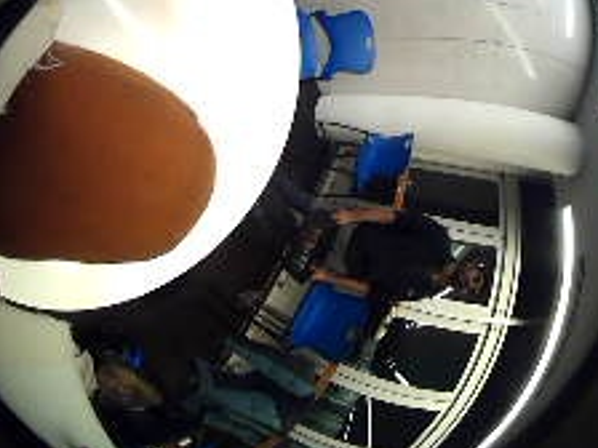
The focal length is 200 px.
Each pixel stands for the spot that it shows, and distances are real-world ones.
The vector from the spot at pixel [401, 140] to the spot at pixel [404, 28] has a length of 949 millimetres.
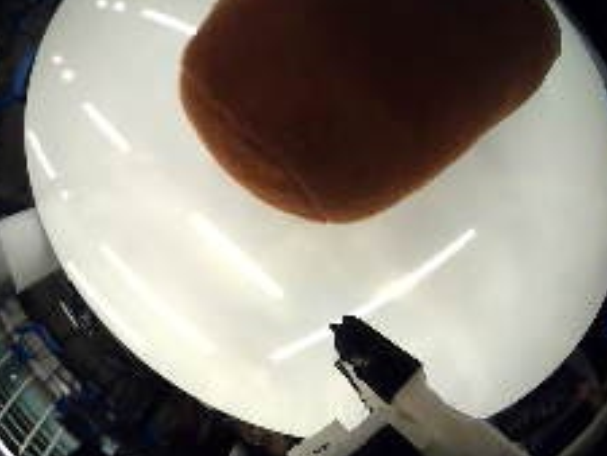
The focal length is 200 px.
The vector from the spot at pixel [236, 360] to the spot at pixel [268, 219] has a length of 122 millimetres.
